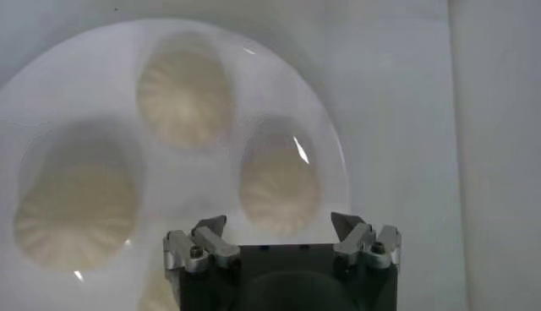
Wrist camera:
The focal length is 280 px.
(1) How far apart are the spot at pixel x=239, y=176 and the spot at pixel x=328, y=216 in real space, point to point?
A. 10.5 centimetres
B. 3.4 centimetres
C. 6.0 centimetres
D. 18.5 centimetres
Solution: A. 10.5 centimetres
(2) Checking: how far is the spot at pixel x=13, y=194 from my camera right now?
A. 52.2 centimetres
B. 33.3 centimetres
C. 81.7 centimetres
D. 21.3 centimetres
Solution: D. 21.3 centimetres
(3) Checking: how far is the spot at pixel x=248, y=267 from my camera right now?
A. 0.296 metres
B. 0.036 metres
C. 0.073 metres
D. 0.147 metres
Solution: D. 0.147 metres
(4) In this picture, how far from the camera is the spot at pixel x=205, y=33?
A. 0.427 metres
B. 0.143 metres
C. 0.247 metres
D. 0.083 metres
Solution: C. 0.247 metres
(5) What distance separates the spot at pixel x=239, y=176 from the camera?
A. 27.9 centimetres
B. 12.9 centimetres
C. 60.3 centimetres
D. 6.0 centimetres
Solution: A. 27.9 centimetres
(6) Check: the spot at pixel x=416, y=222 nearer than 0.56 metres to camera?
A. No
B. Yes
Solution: B. Yes
